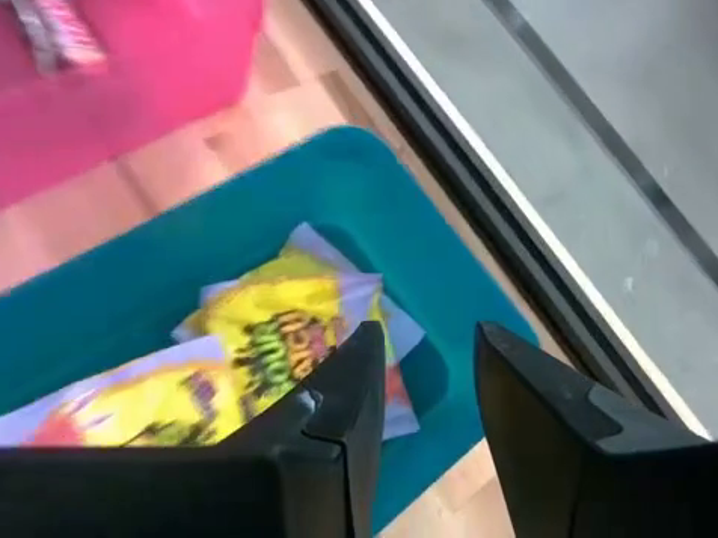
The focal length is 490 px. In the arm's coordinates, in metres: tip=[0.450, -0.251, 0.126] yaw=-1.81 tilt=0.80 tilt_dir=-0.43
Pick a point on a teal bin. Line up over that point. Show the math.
Teal bin: at (89, 314)
Where the gripper would land: (363, 417)
Error right in the image ≈ -0.109 m
Error up in the image ≈ 0.030 m
Image right, in the arm's axes = (cos(yaw), sin(yaw)) = (cos(-1.81), sin(-1.81)) = (-0.237, -0.972)
Image up, in the arm's axes = (-sin(yaw), cos(yaw)) = (0.972, -0.237)
Move = error right * image right + error up * image up = -0.109 * (-0.237, -0.972) + 0.030 * (0.972, -0.237) = (0.055, 0.099) m
Target = tip + move = (0.450, -0.251) + (0.055, 0.099) = (0.505, -0.152) m
Length of the move = sqrt(0.055^2 + 0.099^2) = 0.113 m
Lined up before moving (within 0.02 m)? 0.113 >= 0.02, so no
